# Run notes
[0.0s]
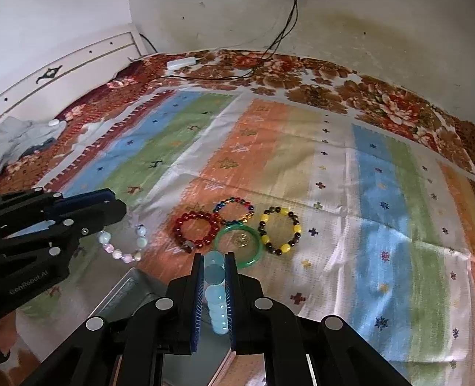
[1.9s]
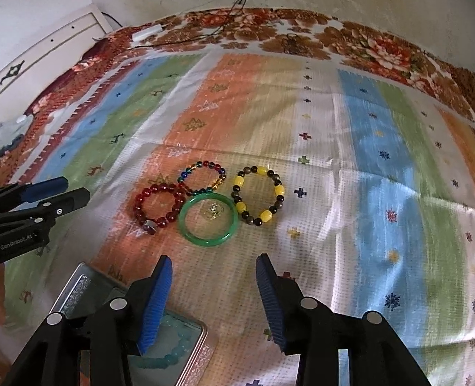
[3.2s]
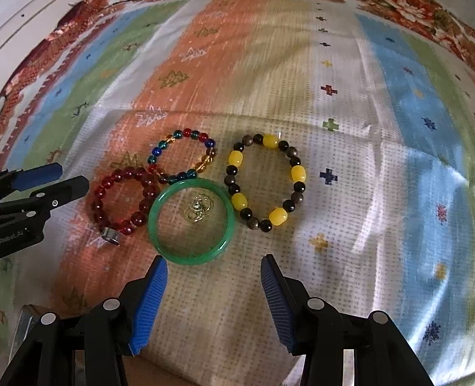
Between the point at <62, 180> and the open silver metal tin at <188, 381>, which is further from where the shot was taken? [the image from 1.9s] The point at <62, 180>, it's more distant.
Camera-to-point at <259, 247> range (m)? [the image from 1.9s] Its depth is about 0.250 m.
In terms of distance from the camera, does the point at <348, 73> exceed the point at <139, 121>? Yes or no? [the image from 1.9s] yes
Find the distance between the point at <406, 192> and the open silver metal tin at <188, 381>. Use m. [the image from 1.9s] About 0.364 m, straight-line.
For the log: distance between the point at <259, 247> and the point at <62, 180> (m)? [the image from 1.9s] It's about 0.238 m.
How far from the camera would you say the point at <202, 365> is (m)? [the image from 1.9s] 0.146 m.
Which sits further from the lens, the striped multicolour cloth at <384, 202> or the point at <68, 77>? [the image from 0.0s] The point at <68, 77> is the farther one.
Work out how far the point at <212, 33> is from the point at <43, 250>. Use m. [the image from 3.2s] About 0.393 m, straight-line.
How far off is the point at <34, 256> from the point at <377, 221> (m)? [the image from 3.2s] Roughly 0.353 m.
